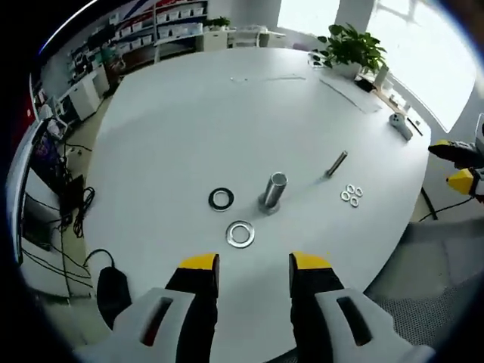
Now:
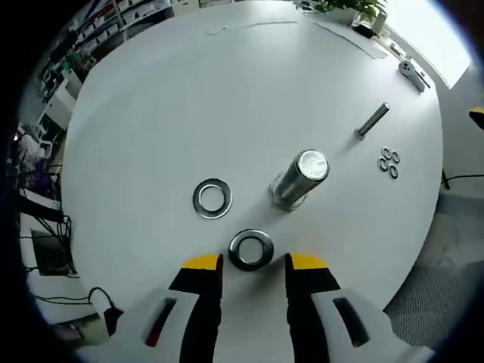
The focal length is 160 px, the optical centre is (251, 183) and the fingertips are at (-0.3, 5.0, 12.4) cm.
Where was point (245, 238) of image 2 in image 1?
[237, 226]
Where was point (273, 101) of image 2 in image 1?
[270, 144]
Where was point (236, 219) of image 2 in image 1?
[234, 213]
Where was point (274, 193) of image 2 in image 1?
[261, 200]
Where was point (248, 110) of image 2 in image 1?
[252, 147]
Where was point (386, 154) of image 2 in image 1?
[349, 190]
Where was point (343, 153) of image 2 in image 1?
[313, 185]
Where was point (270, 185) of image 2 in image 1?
[259, 196]
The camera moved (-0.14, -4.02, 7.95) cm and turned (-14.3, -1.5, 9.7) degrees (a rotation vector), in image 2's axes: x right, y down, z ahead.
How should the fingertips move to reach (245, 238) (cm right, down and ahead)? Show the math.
Same point in image 1: (237, 226)
Lens distortion: small
With the camera's turn undone = (237, 226) rotated by (14.3, 1.5, -9.7) degrees = (245, 187)
Shift in y = 187 - 238 = -51 px
Pixels from centre = 187 - 183 = 4 px
Depth = (focal length * move down - pixels from centre * move ahead) / shift = (160 * (-4.02) - 4 * 7.95) / (-51) = (-643.2 - 31.8) / (-51) = -675 / (-51) = 13.2 cm
Right of the camera ~ -0.5 cm
Down from the camera ~ 4.8 cm
From the fingertips = (right, down, depth) - fingertips = (-0.5, 4.8, 13.2) - (-0.3, 5.0, 12.4) = (-0.2, -0.2, 0.8) cm
Between the fingers? maybe
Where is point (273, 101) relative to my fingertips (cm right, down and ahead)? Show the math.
Same point in image 1: (270, 144)
Lens distortion: small
With the camera's turn undone = (270, 144) rotated by (14.3, 1.5, -9.7) degrees = (265, 94)
Shift in x = 265 - 273 = -8 px, too small to triangulate
Estimated depth ~ 17.0 cm
Right of the camera ~ 2.6 cm
Down from the camera ~ -9.6 cm
From the fingertips = (right, down, depth) - fingertips = (2.6, -9.6, 17.0) - (-0.3, 5.0, 12.4) = (2.9, -14.6, 4.6) cm
Between the fingers? no
